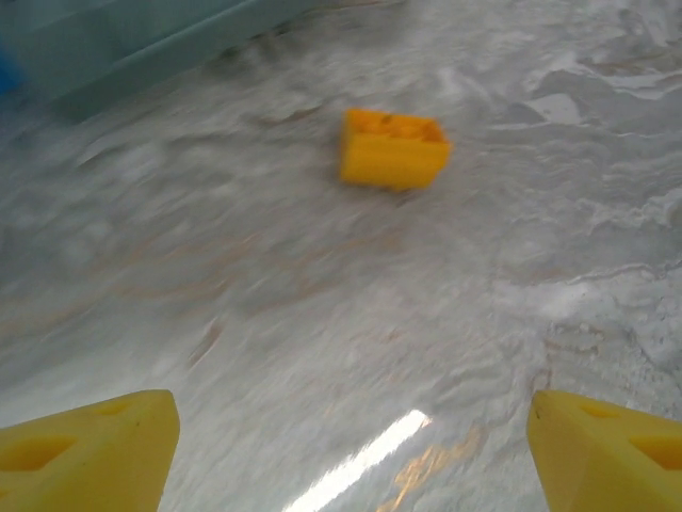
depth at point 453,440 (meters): 0.213
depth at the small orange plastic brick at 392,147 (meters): 0.188
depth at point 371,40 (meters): 0.230
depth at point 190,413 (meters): 0.190
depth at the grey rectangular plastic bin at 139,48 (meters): 0.159
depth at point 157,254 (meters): 0.196
